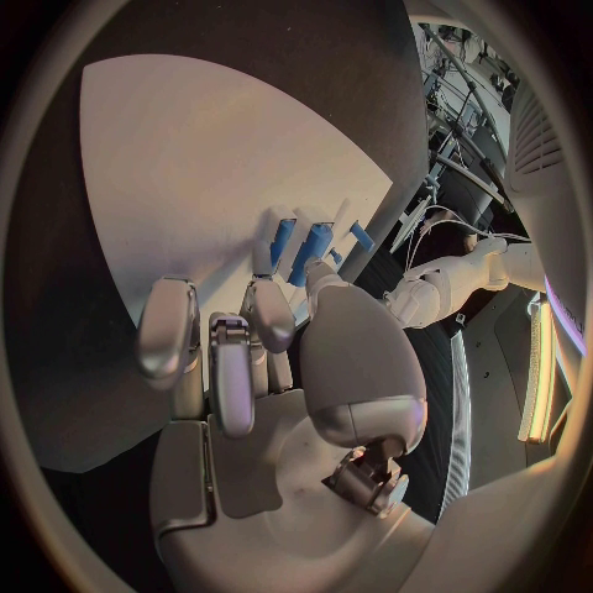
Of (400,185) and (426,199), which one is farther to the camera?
(426,199)

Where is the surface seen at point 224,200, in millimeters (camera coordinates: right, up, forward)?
(-42, 47, 92)

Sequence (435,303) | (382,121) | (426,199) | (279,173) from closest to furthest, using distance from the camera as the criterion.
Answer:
(279,173)
(382,121)
(435,303)
(426,199)

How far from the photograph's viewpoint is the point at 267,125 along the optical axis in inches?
3.05

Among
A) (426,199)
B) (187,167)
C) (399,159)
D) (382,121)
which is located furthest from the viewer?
(426,199)

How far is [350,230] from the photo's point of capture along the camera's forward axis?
0.833ft

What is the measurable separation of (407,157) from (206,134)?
36.0 centimetres

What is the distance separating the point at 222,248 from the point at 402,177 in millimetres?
392

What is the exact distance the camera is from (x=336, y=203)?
183 millimetres

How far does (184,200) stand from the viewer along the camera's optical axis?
2.93 inches

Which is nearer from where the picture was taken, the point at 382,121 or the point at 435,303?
the point at 382,121

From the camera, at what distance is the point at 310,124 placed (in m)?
0.093

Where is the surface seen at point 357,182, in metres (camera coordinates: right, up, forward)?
(0.084, 0.114, 0.183)

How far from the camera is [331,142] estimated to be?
0.381 ft

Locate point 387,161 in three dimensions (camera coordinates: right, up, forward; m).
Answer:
(0.148, 0.165, 0.200)

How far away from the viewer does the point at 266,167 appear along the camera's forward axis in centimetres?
9.7

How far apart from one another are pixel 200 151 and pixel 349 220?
0.220 m

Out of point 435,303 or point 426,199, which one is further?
point 426,199

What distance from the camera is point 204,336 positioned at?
0.168m

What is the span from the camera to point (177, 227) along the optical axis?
0.264ft

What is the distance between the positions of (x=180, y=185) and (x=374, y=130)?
0.194m

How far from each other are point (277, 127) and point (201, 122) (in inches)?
1.81

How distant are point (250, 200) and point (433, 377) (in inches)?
81.68
